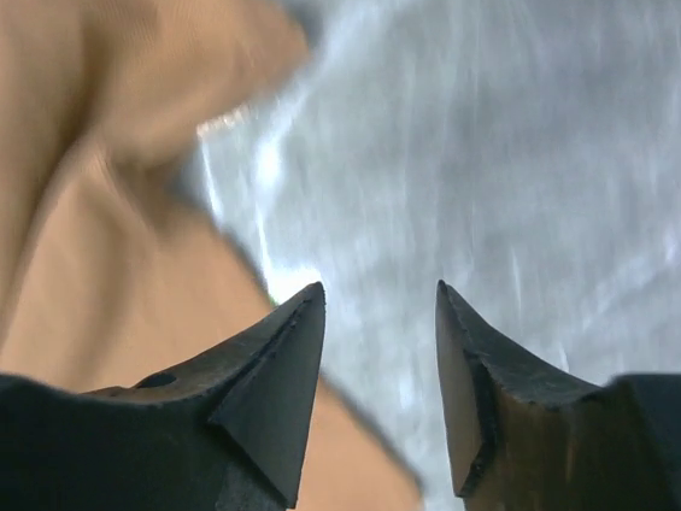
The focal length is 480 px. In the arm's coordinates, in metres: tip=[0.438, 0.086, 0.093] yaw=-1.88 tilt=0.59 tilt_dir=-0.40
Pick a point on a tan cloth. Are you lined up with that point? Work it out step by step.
Tan cloth: pixel (129, 46)
Spot straight below the gripper: (376, 230)
Offset right in the picture ≈ -0.098 m
Offset up in the picture ≈ 0.080 m
Picture right, in the arm's axes = (cos(yaw), sin(yaw)) = (cos(-1.88), sin(-1.88)) = (-0.304, -0.953)
Picture up, in the arm's axes = (-sin(yaw), cos(yaw)) = (0.953, -0.304)
Move = offset right * picture right + offset up * picture up = -0.098 * (-0.304, -0.953) + 0.080 * (0.953, -0.304) = (0.106, 0.069) m
Target = tip + move = (0.438, 0.086) + (0.106, 0.069) = (0.544, 0.155) m
Length of the move = sqrt(0.106^2 + 0.069^2) = 0.126 m
Lined up (within 0.02 m)? 0.126 >= 0.02, so no
